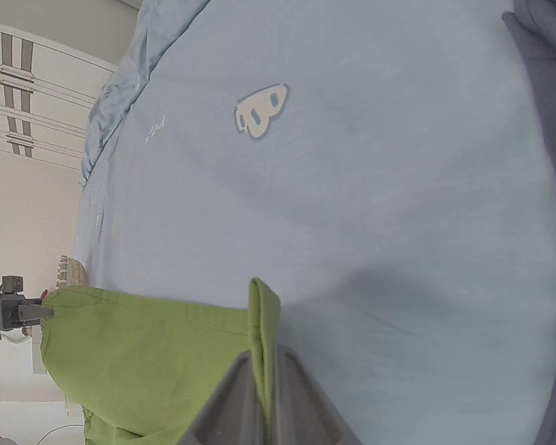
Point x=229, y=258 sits 6.1 in from the camera.
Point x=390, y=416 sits 3.0 in from the camera.
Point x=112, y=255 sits 14.5 in from the camera.
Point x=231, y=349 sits 4.9 in from the camera.
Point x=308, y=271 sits 4.5 in from the camera.
